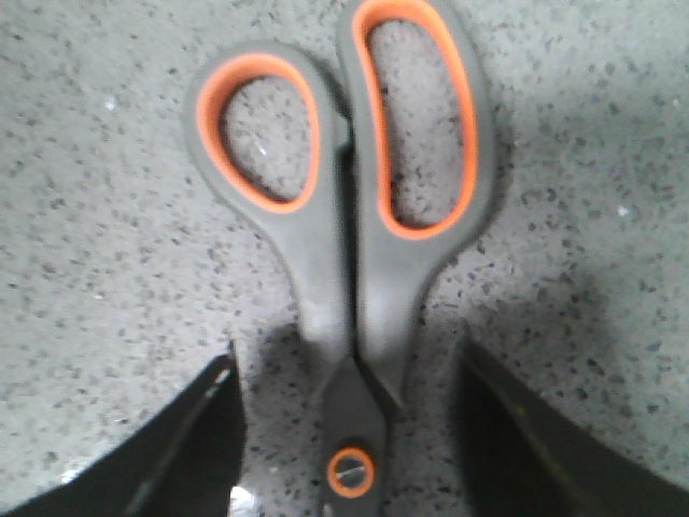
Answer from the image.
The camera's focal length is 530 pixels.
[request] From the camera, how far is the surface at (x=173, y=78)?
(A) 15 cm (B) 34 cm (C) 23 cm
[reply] (A)
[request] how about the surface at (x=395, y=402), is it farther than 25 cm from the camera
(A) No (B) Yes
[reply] (A)
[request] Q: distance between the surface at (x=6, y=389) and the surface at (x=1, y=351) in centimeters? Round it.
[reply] 1 cm
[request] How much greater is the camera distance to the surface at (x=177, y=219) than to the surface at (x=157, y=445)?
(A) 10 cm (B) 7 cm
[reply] (B)
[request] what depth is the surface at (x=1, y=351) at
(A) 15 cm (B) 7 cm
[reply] (A)
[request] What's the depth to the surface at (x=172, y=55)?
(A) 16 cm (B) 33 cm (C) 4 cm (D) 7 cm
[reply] (A)
